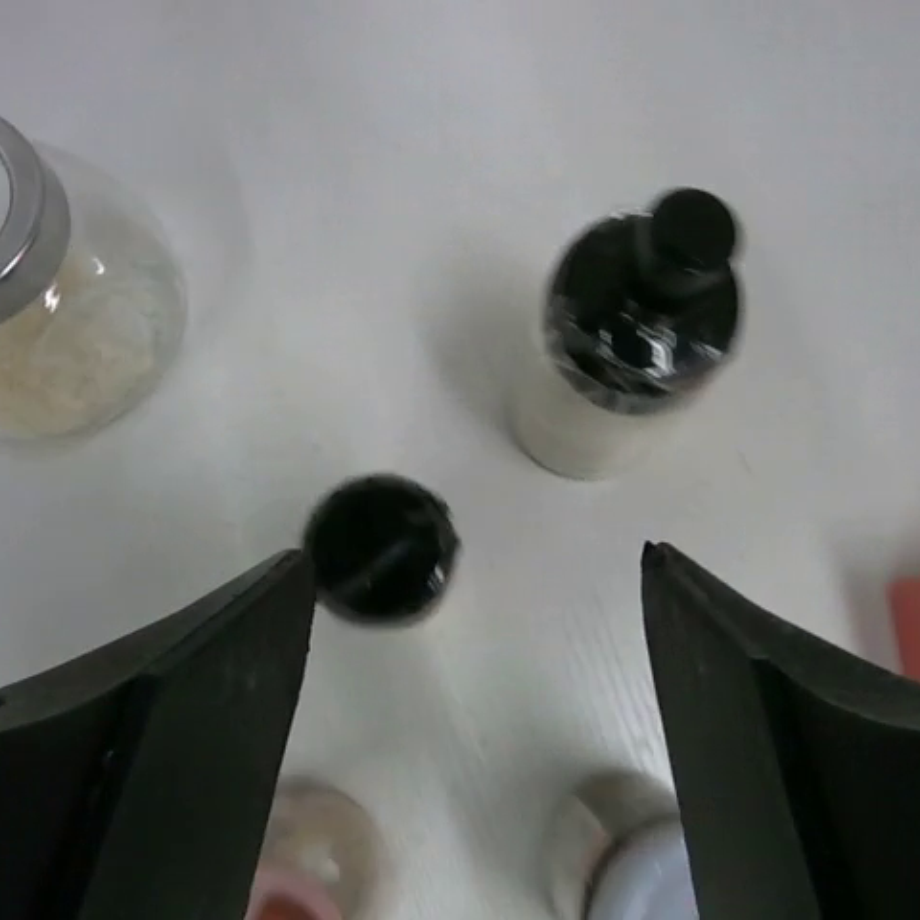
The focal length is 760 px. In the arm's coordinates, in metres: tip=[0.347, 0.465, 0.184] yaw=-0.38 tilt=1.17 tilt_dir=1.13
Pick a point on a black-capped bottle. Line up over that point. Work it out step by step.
Black-capped bottle: pixel (643, 315)
Going straight down, the gripper lands at: (444, 627)
Error right in the image ≈ 0.048 m
Error up in the image ≈ 0.073 m
Image right, in the arm's axes = (cos(yaw), sin(yaw)) = (cos(-0.38), sin(-0.38)) = (0.929, -0.371)
Image up, in the arm's axes = (-sin(yaw), cos(yaw)) = (0.371, 0.929)
Move = error right × image right + error up × image up = 0.048 × (0.929, -0.371) + 0.073 × (0.371, 0.929) = (0.072, 0.050) m
Goal = tip + move = (0.347, 0.465) + (0.072, 0.050) = (0.419, 0.515) m
Distance to move = √(0.072² + 0.050²) = 0.088 m
Lined up before moving (within 0.02 m)? 0.088 ≥ 0.02, so no
